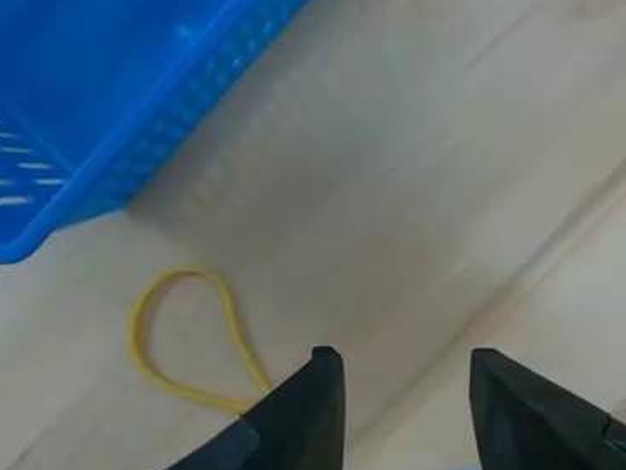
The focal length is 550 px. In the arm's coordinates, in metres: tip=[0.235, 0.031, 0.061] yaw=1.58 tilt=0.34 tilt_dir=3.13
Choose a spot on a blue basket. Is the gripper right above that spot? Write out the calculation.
Blue basket: pixel (21, 80)
Spot straight below the gripper: (389, 330)
Offset right in the image ≈ -0.119 m
Offset up in the image ≈ 0.081 m
Image right, in the arm's axes = (cos(yaw), sin(yaw)) = (cos(1.58), sin(1.58)) = (-0.009, 1.000)
Image up, in the arm's axes = (-sin(yaw), cos(yaw)) = (-1.000, -0.009)
Move = offset right · image right + offset up · image up = -0.119 · (-0.009, 1.000) + 0.081 · (-1.000, -0.009) = (-0.080, -0.120) m
Target = tip + move = (0.235, 0.031) + (-0.080, -0.120) = (0.155, -0.089) m
Distance to move = √((-0.080)² + (-0.120)²) = 0.144 m
Lined up (within 0.02 m)? 0.144 ≥ 0.02, so no
